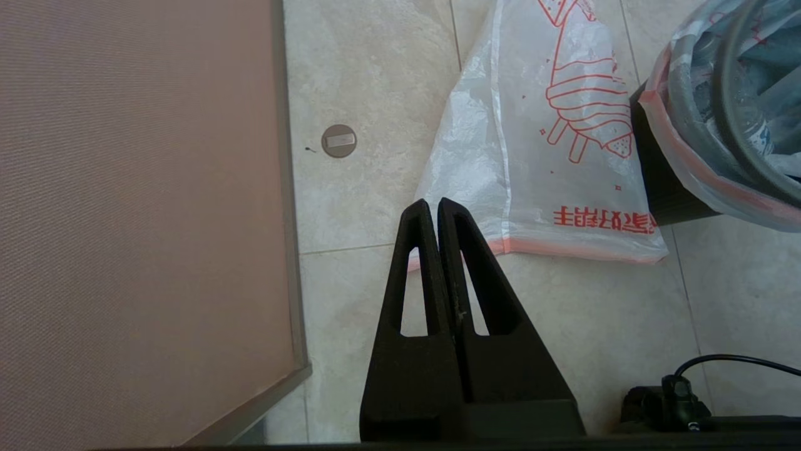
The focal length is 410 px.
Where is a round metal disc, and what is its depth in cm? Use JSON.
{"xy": [338, 136], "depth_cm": 69.9}
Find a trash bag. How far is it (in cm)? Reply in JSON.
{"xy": [535, 163], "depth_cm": 57.6}
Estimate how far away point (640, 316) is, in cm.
63.4
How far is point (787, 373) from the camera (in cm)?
62.0
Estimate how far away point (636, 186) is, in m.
0.497
